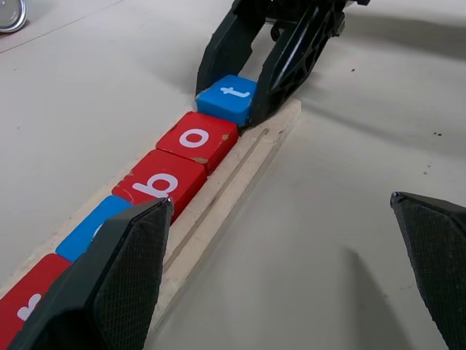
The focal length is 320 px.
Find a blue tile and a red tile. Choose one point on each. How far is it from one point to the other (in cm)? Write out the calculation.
Blue tile: pixel (73, 246), depth: about 11.4 cm
Red tile: pixel (202, 139), depth: about 15.5 cm
Gap in the image plane: about 6.0 cm
Depth gap = 15.5 - 11.4 = 4.1 cm
Total distance = sqrt(gap in the image plane^2 + depth gap^2) = sqrt(6.0^2 + 4.1^2) = 7.3 cm
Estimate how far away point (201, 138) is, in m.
0.155
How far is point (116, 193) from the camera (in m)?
0.132
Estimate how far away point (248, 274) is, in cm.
11.9
